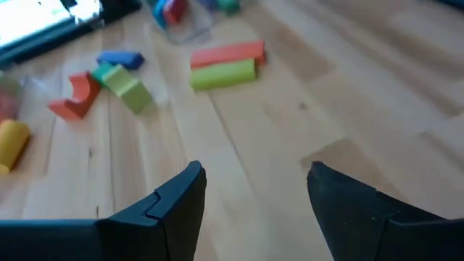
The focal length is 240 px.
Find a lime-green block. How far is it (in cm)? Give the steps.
Position in the image: (222, 75)
Endpoints: (191, 80), (254, 69)
Size in the image = √((254 − 191)² + (80 − 69)²) = 64 px
Real size ≈ 7.4 cm
Depth = focal length × real size ÷ size in the image = 240 × 7.4 ÷ 64 = 27.8 cm
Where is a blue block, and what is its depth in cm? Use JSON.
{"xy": [129, 59], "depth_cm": 32.5}
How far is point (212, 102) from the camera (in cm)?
25.8
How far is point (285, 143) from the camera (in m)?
0.205
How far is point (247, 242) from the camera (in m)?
0.166
